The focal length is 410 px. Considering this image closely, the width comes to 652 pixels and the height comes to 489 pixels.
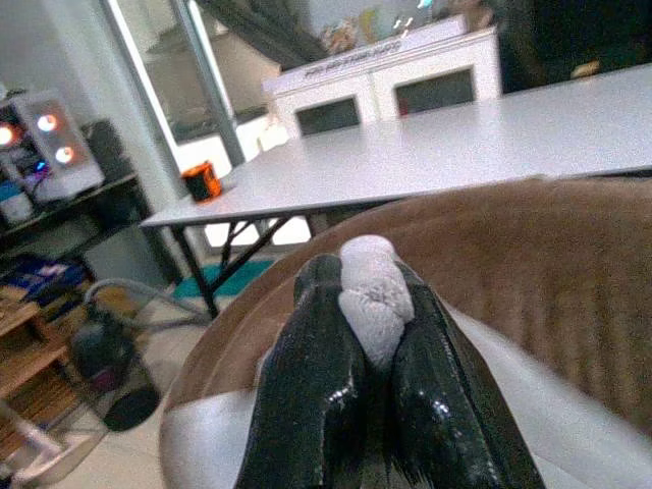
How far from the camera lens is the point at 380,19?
137.0 cm

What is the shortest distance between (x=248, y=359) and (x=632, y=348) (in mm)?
421

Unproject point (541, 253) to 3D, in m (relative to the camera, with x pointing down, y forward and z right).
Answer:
(0.013, 0.466, 0.244)

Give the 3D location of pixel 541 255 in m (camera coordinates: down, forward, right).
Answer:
(0.015, 0.466, 0.243)

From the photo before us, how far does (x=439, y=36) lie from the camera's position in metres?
1.079

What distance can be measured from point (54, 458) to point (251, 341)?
1.111 meters

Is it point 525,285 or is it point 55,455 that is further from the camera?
point 55,455

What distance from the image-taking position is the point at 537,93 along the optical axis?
0.966 meters

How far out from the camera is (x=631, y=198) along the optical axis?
0.441m

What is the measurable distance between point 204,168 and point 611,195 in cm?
78.5

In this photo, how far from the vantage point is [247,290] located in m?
0.589

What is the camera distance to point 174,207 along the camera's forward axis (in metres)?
0.995

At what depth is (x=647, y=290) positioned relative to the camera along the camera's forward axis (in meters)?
0.396

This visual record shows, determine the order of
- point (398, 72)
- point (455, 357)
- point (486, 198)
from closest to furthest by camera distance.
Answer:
point (455, 357), point (486, 198), point (398, 72)

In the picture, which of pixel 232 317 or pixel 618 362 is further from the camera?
pixel 232 317

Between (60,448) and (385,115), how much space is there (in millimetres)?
1399

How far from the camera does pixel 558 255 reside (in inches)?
17.94

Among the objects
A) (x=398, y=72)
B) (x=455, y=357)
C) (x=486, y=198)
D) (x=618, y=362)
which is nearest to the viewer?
(x=455, y=357)

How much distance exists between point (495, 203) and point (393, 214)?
0.442 feet

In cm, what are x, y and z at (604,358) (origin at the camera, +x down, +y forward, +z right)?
(11.8, 41.5, 28.1)

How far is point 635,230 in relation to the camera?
1.371ft

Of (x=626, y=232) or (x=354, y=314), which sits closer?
(x=354, y=314)

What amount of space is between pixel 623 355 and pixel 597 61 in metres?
0.865
